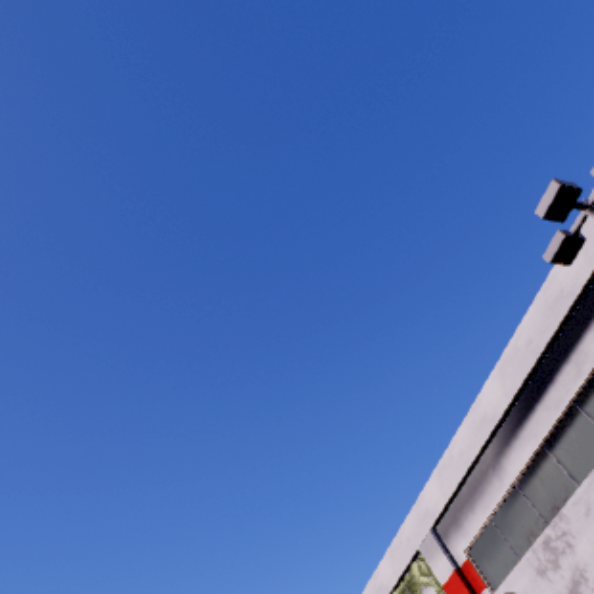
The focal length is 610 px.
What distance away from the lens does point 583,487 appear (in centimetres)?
1302

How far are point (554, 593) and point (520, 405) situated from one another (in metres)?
4.82

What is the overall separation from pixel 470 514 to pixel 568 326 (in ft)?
20.6

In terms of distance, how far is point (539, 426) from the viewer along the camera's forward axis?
564 inches

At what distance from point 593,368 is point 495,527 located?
18.1 feet

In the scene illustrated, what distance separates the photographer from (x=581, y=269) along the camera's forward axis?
13.3 m

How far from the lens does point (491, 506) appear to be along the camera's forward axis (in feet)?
51.2

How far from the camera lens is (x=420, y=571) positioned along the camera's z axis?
59.4 feet

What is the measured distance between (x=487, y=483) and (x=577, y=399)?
12.6ft

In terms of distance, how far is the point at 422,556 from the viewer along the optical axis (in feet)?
59.3

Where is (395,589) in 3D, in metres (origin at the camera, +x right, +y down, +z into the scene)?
(3.35, 9.90, 19.20)

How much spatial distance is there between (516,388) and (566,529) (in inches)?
146

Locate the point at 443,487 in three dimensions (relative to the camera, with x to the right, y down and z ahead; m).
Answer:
(4.38, 5.65, 17.05)

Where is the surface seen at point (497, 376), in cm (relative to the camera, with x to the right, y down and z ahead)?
(533, 210, 1540)

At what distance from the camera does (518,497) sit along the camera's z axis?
14.9 meters

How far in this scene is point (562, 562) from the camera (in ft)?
43.9

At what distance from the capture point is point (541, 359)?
1431 cm
